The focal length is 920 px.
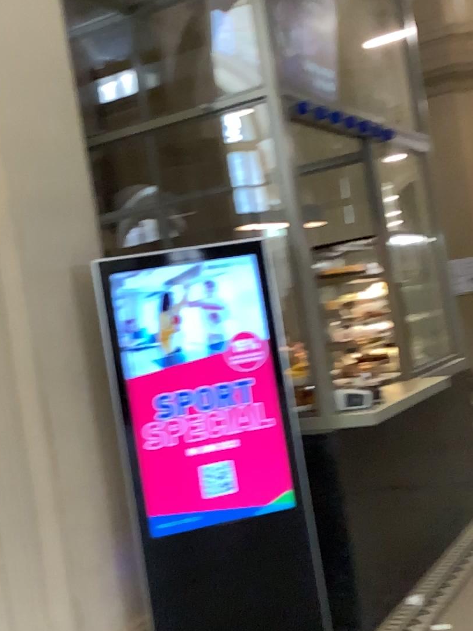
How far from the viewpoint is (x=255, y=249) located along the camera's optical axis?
4.00 m

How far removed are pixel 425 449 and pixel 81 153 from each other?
2326mm

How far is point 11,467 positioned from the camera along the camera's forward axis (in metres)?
3.68

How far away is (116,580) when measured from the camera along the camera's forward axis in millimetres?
3825

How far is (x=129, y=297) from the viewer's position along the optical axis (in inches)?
150

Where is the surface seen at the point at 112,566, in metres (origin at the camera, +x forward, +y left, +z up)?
(3.82, 0.51, -1.04)

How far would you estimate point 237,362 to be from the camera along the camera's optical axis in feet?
12.8

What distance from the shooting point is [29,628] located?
366 centimetres

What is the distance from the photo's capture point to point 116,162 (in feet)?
16.0

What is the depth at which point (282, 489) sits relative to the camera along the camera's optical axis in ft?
12.9

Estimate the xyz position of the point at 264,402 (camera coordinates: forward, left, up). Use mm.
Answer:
(3931, -119, -369)

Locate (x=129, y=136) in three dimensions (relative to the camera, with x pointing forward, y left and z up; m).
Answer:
(4.66, 0.54, 0.91)

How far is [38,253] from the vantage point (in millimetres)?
3798
